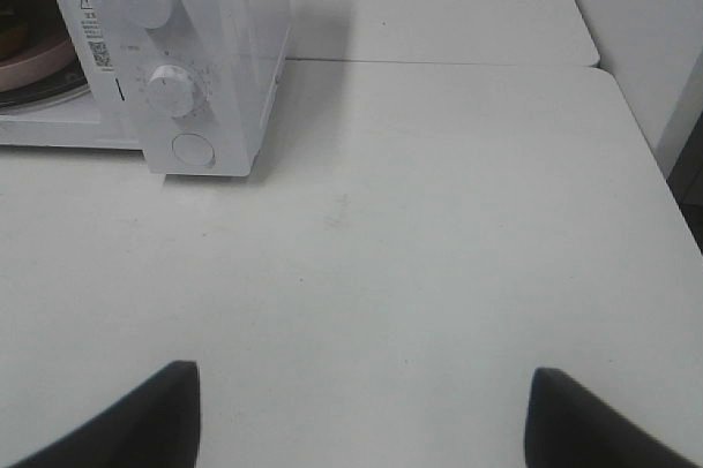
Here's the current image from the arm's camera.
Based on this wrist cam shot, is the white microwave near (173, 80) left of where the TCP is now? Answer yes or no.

yes

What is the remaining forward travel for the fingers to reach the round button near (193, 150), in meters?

It's 0.409 m.

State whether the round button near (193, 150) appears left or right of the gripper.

My answer: left.

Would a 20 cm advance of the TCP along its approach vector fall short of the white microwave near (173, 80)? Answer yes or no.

yes

